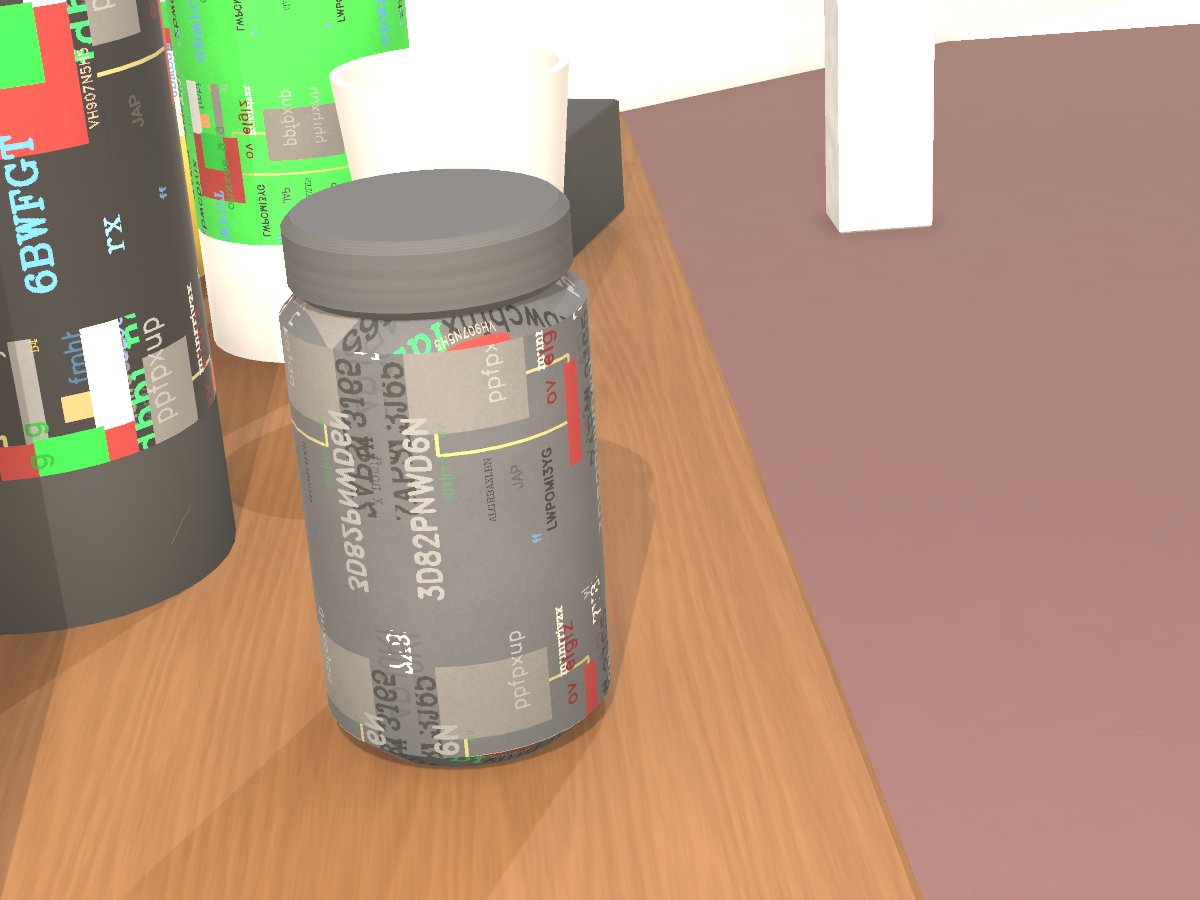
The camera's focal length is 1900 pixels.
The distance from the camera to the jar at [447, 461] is 356 millimetres.
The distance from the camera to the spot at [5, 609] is 452 millimetres.
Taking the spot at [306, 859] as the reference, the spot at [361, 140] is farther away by 181 millimetres.
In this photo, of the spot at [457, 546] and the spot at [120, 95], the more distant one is the spot at [120, 95].
